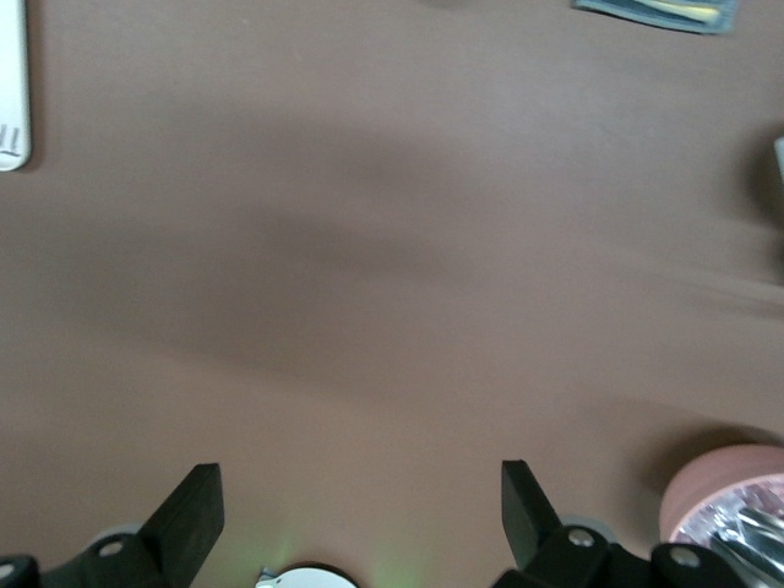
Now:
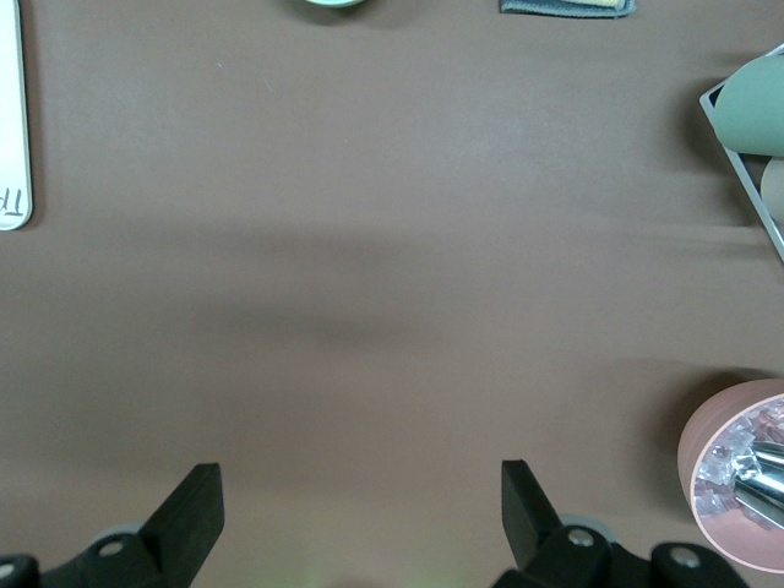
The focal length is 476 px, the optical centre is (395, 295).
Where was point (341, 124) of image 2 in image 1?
[372, 109]
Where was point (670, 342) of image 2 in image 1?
[681, 389]
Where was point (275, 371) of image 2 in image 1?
[270, 354]
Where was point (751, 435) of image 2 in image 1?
[741, 500]
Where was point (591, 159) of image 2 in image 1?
[639, 191]
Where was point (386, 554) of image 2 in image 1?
[359, 536]
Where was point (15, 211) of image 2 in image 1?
[11, 150]
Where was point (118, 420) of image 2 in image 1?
[109, 375]
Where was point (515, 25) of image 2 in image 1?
[586, 25]
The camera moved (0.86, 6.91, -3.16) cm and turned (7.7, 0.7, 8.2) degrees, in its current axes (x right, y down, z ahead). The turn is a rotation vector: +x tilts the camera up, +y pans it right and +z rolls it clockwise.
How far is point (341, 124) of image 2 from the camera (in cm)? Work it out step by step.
In image 1: (372, 109)
Lens distortion: small
Corrected for the turn = (372, 109) rotated by (-7.7, -0.7, -8.2) degrees = (346, 184)
Parallax in y = 184 - 124 = 60 px
Pixels from centre = 184 - 295 = -111 px
Depth = (focal length * move down - pixels from centre * move ahead) / parallax = (476 * 6.91 - (-111) * (-3.16)) / 60 = (3289.16 - 350.76) / 60 = 2938.4 / 60 = 49.0 cm
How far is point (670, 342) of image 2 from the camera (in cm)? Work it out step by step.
In image 1: (681, 389)
Lens distortion: small
Corrected for the turn = (681, 389) rotated by (-7.7, -0.7, -8.2) degrees = (697, 413)
Parallax in y = 413 - 342 = 71 px
Pixels from centre = 413 - 295 = 118 px
Depth = (focal length * move down - pixels from centre * move ahead) / parallax = (476 * 6.91 - 118 * (-3.16)) / 71 = (3289.16 - (-372.88)) / 71 = 3662.04 / 71 = 51.6 cm
